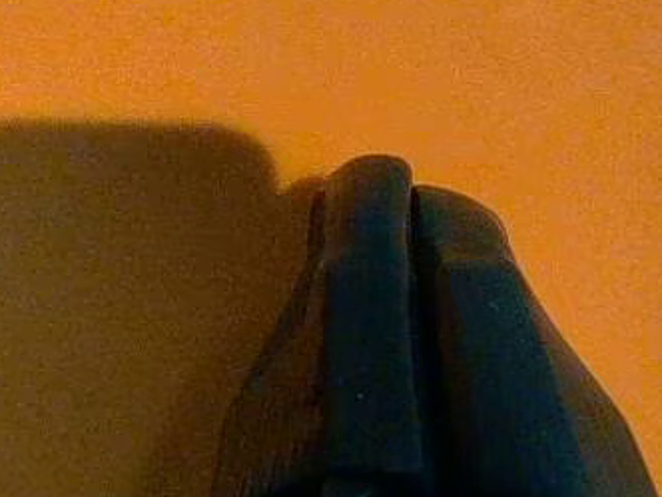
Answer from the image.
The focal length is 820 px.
please estimate depth for the surface at (128, 282)
(Unit: centimetres) Digits only.
Answer: 11
Pick the nearer of the surface at (405, 34) and the surface at (449, 202).
Answer: surface at (449, 202)
Give the depth of the surface at (575, 408) relative to the camera. (Unit: centimetres) Digits only.
Answer: 6
Looking at this photo, is the surface at (643, 130) or the surface at (625, 474) farther from where the picture was taken?
Answer: surface at (643, 130)
How far does the camera sit from the surface at (629, 464)? (Unit: centimetres) Digits only.
Answer: 7
dist the surface at (449, 202) to the surface at (575, 408)? (Unit: centimetres) Digits only.
Answer: 3
